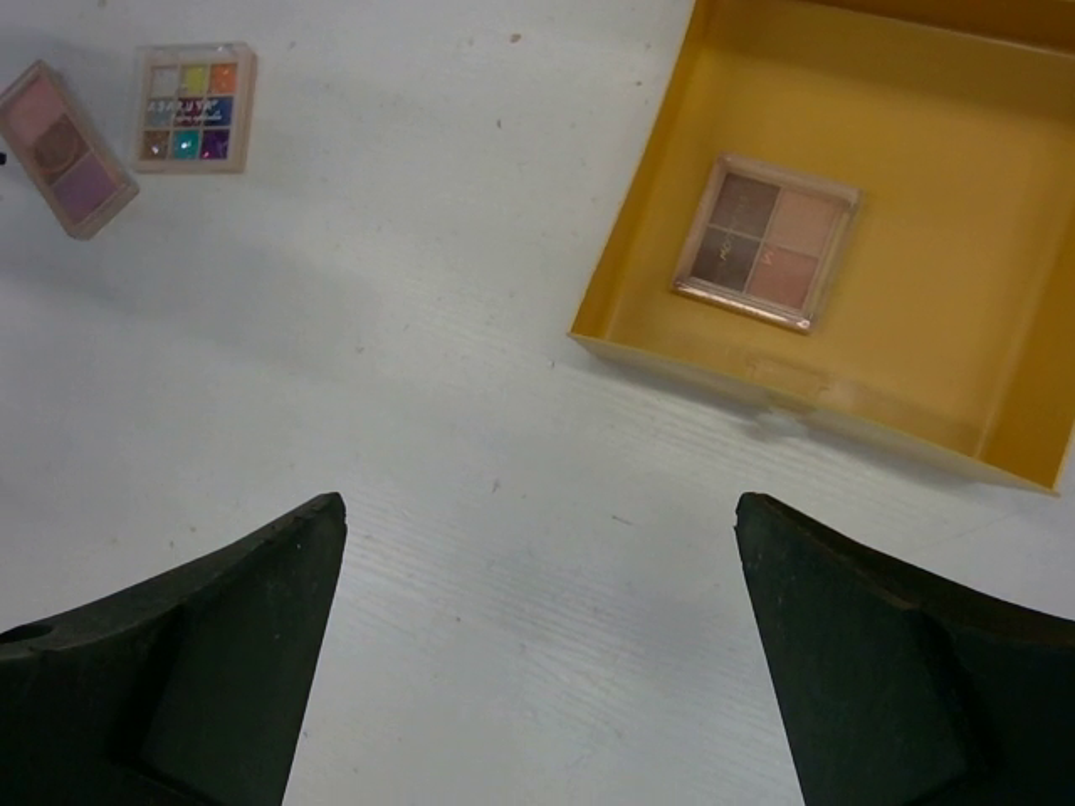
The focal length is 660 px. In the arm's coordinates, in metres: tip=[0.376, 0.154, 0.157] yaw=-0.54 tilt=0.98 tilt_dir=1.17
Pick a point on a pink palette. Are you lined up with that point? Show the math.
Pink palette: at (79, 177)
Where the gripper would land if it went straight down: (609, 499)
Gap right in the picture ≈ -0.303 m
Gap up in the picture ≈ 0.186 m
Picture right, in the arm's axes = (cos(yaw), sin(yaw)) = (cos(-0.54), sin(-0.54)) = (0.858, -0.514)
Picture up, in the arm's axes = (-sin(yaw), cos(yaw)) = (0.514, 0.858)
Move = gap right × picture right + gap up × picture up = -0.303 × (0.858, -0.514) + 0.186 × (0.514, 0.858) = (-0.164, 0.315) m
Goal = tip + move = (0.376, 0.154) + (-0.164, 0.315) = (0.212, 0.469) m
Length of the move = √((-0.164)² + 0.315²) = 0.355 m
Lined up (within 0.02 m)? 0.355 ≥ 0.02, so no
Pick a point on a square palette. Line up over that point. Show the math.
Square palette: at (195, 99)
Where the gripper would land if it went straight down: (609, 499)
Gap right in the picture ≈ -0.229 m
Gap up in the picture ≈ 0.224 m
Picture right, in the arm's axes = (cos(yaw), sin(yaw)) = (cos(-0.54), sin(-0.54)) = (0.858, -0.514)
Picture up, in the arm's axes = (-sin(yaw), cos(yaw)) = (0.514, 0.858)
Move = gap right × picture right + gap up × picture up = -0.229 × (0.858, -0.514) + 0.224 × (0.514, 0.858) = (-0.081, 0.310) m
Goal = tip + move = (0.376, 0.154) + (-0.081, 0.310) = (0.295, 0.464) m
Length of the move = √((-0.081)² + 0.310²) = 0.320 m
Already lined up (within 0.02 m)? 0.320 ≥ 0.02, so no
